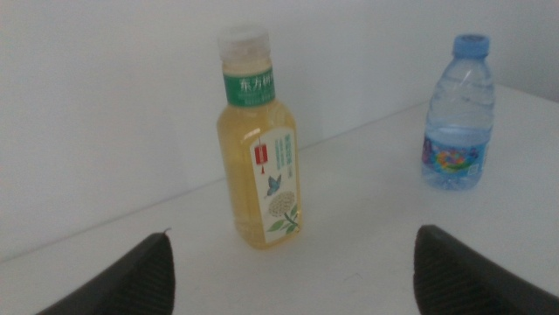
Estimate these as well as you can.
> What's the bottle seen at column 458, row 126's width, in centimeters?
About 6.2 cm across.
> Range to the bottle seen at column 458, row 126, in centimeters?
I'd estimate 40.5 cm.
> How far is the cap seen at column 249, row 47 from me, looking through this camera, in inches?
The cap seen at column 249, row 47 sits about 11.8 in away.
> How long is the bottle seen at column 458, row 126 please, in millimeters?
Roughly 163 mm.
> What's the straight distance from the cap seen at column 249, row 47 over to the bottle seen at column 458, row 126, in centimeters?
approx 23.7 cm
